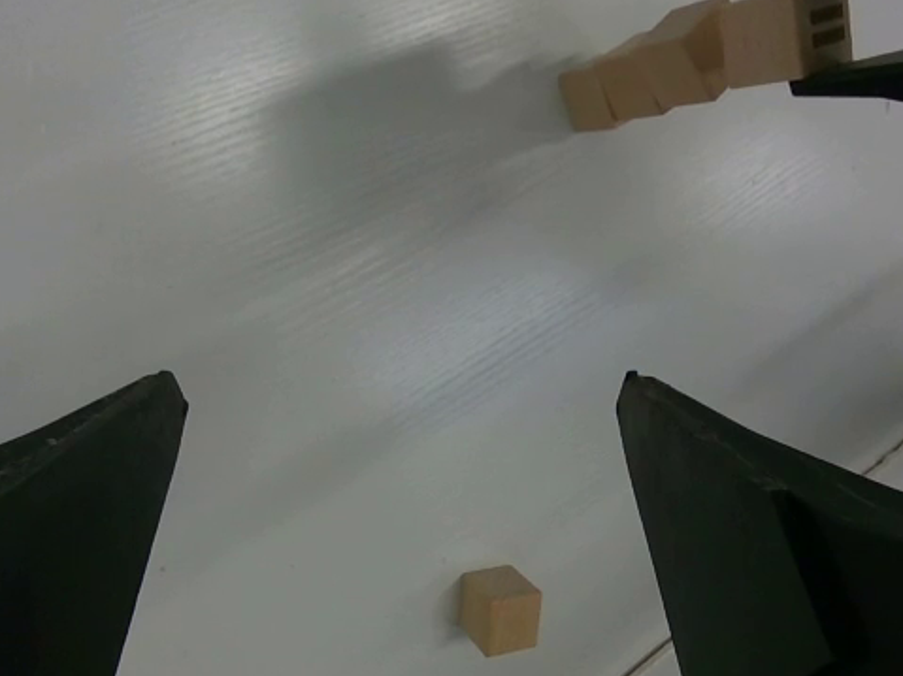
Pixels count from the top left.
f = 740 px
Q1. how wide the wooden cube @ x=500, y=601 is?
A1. Somewhere near 4.0 cm.

